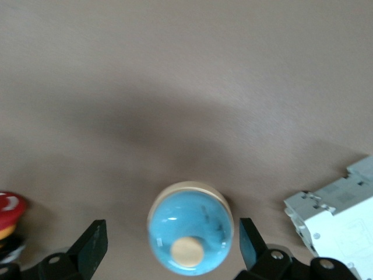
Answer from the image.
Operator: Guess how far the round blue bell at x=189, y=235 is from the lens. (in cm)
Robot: 14.1 cm
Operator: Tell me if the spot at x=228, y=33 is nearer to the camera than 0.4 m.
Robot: yep
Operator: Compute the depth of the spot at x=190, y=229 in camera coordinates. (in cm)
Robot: 14.2 cm
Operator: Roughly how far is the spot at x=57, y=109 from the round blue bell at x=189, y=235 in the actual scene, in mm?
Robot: 133 mm
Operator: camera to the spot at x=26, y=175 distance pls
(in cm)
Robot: 17.8 cm
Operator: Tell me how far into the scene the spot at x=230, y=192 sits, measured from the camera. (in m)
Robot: 0.173 m
